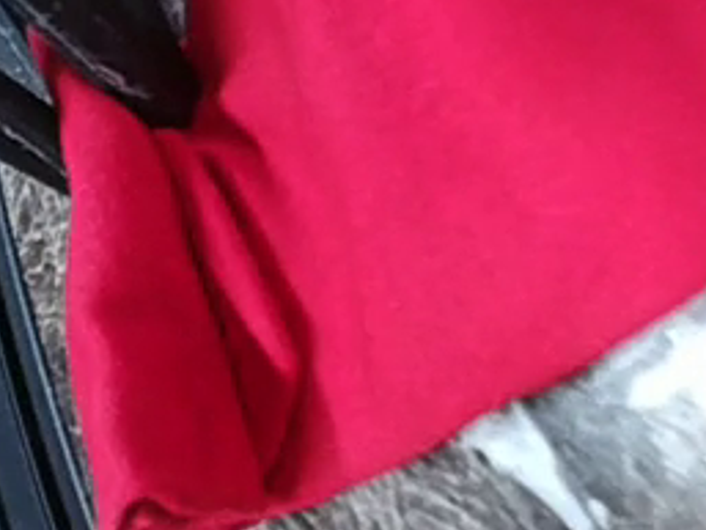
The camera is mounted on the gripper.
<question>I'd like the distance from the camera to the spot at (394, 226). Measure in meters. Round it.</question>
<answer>0.11 meters.</answer>
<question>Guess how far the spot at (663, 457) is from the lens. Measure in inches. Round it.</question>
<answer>4 inches.</answer>
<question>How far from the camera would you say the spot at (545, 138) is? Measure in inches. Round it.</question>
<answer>4 inches.</answer>
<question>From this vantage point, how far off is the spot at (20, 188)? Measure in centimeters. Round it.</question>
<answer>20 centimeters.</answer>
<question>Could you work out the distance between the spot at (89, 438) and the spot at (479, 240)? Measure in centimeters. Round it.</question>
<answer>6 centimeters.</answer>
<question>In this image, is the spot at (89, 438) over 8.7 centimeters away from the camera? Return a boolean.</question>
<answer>True</answer>
